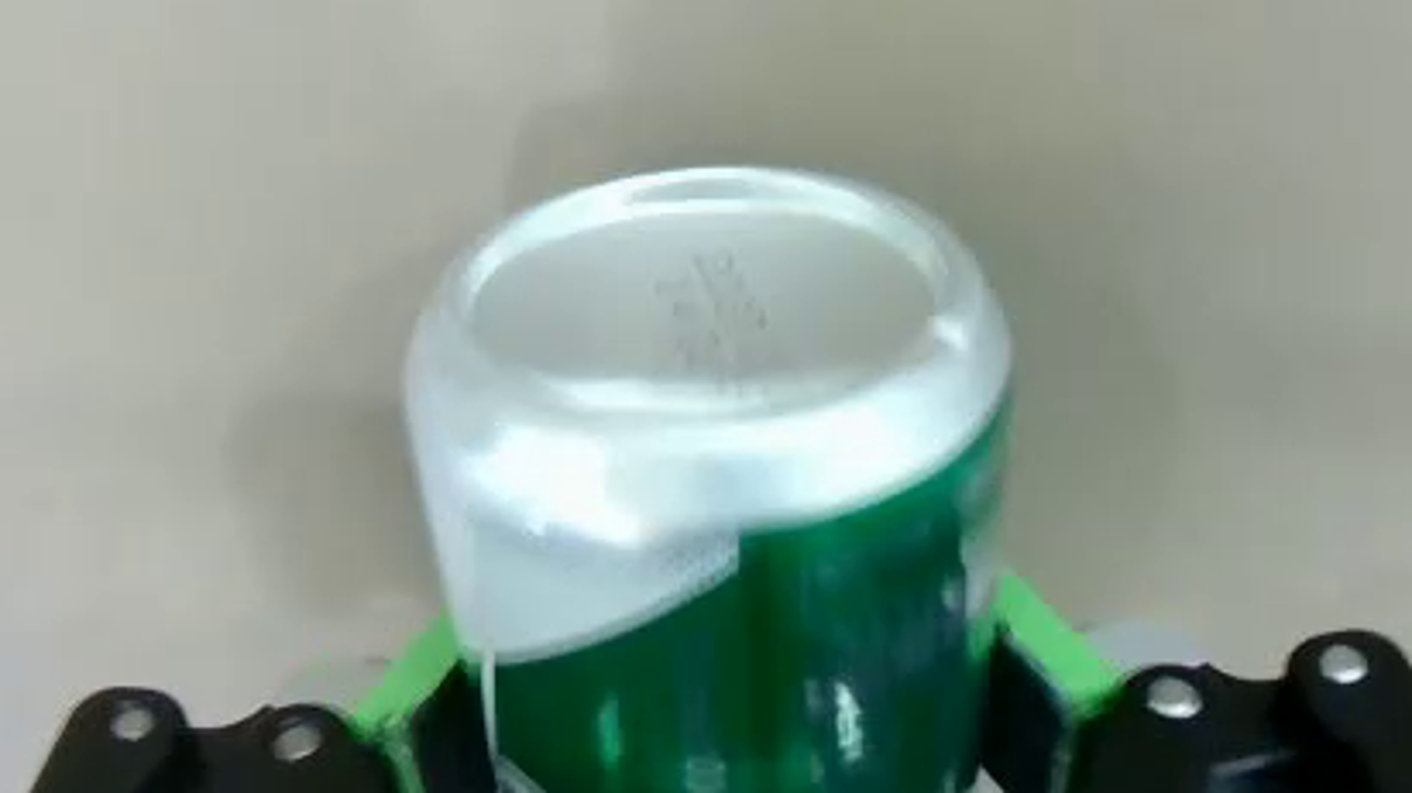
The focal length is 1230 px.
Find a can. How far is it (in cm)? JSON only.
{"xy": [706, 396], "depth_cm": 9.4}
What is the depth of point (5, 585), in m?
0.16
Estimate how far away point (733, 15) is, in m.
0.13
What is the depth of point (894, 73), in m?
0.13
